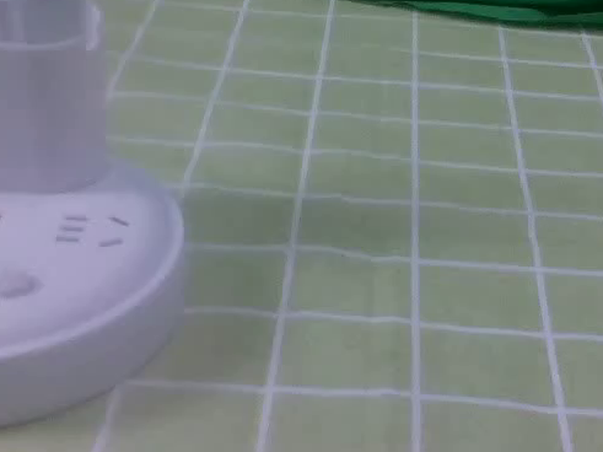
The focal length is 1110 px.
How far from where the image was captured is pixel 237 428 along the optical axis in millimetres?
348

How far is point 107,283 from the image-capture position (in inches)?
14.14

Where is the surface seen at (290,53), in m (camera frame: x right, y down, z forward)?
(-0.005, -0.089, 0.580)

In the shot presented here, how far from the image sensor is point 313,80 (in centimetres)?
55.3

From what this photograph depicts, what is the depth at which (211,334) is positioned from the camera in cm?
38.6

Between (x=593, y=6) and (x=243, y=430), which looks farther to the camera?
(x=593, y=6)

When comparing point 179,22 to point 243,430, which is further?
point 179,22

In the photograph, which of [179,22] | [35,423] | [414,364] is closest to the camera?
[35,423]

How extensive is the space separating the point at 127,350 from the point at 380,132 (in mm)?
195

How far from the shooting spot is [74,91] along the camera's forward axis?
38.1 centimetres

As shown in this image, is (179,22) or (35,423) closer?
(35,423)

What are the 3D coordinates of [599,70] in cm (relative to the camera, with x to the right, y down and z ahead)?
(15.9, -8.3, 58.3)

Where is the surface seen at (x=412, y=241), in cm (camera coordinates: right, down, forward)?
(4.4, 0.6, 43.8)

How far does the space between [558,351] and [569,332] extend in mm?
13

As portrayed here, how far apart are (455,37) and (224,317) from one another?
27.6 centimetres

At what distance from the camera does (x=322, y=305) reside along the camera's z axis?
0.402m

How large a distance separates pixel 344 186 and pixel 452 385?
0.421 ft

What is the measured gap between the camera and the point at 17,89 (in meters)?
0.377

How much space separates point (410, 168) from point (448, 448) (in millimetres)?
171

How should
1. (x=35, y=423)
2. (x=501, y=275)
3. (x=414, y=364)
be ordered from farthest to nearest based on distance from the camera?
(x=501, y=275) → (x=414, y=364) → (x=35, y=423)

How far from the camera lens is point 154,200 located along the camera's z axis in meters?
0.398

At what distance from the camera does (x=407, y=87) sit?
554mm

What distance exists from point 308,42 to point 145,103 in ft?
0.355
